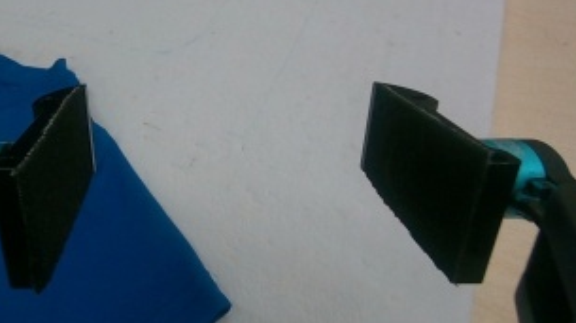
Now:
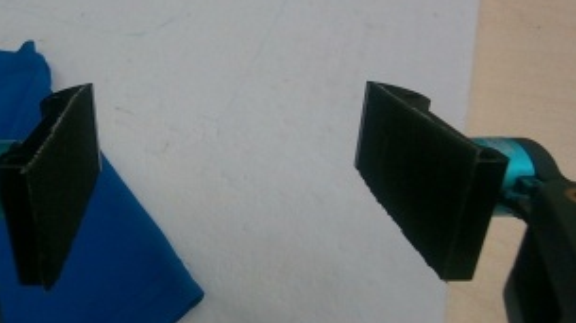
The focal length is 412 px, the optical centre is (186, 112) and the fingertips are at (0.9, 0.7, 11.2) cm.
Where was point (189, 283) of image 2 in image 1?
[216, 295]
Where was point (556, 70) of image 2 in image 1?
out of view
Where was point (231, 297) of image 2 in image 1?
[257, 309]
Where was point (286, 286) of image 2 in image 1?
[310, 299]
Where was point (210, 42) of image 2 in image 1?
[234, 60]
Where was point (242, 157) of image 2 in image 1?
[267, 173]
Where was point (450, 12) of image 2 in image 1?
[473, 29]
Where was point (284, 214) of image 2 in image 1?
[308, 228]
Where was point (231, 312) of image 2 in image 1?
out of view
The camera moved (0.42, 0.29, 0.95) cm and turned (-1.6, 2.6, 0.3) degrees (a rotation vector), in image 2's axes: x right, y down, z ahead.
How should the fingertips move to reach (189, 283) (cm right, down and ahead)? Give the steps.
Same point in image 1: (216, 295)
Lens distortion: small
Without the rotation = (216, 295) rotated by (1.6, -2.6, -0.3) degrees = (198, 281)
Parallax in x = 198 - 189 = 9 px, too small to triangulate
Depth: about 17.4 cm
Right of the camera = (x - centre x) * depth / focal length = (189 - 186) * 17.4 / 412 = 0.1 cm
Down from the camera = (y - centre y) * depth / focal length = (283 - 112) * 17.4 / 412 = 7.2 cm
Offset = (right, down, depth) - fingertips = (0.1, 7.2, 17.4) - (0.9, 0.7, 11.2) = (-0.8, 6.5, 6.2) cm
Between the fingers? no
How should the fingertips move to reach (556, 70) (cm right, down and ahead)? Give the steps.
Same point in image 1: out of view, so can't triangulate
Depth: about 23.1 cm
Right of the camera: about 21.0 cm
Down from the camera: about -2.4 cm
Offset = (right, down, depth) - fingertips = (21.0, -2.4, 23.1) - (0.9, 0.7, 11.2) = (20.1, -3.1, 11.9) cm
Between the fingers? no
